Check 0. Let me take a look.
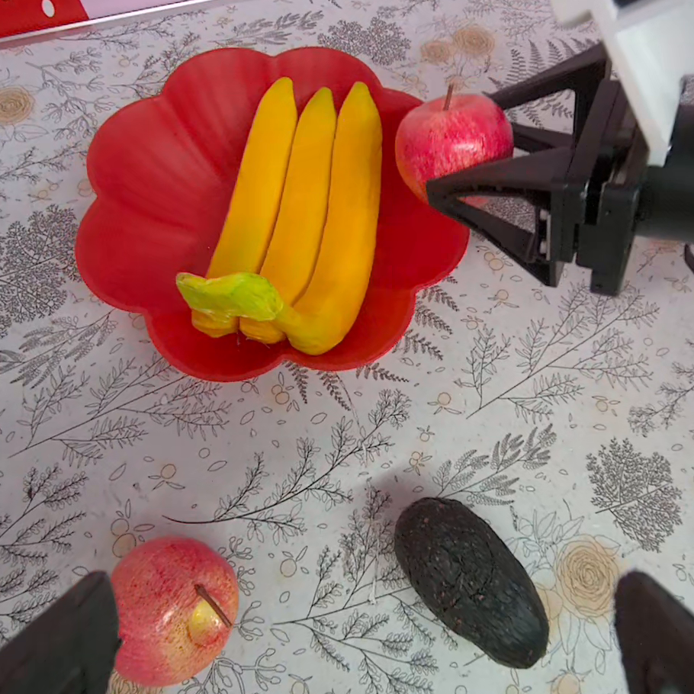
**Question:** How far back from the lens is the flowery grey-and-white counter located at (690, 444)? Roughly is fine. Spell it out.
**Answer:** Three hundred forty millimetres.

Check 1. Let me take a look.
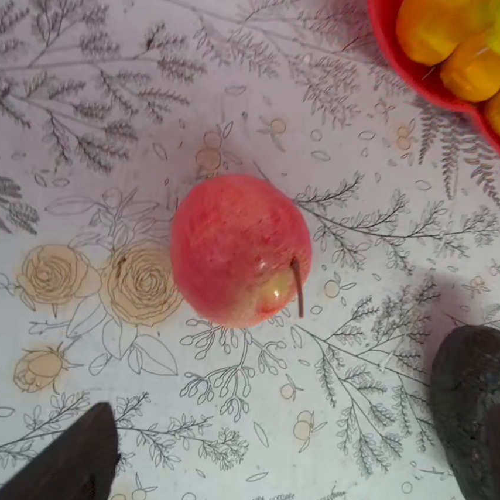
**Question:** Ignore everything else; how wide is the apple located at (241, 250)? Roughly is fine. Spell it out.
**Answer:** Fifty-nine millimetres.

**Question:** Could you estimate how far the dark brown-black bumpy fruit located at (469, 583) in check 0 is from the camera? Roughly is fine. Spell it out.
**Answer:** Two hundred fifty millimetres.

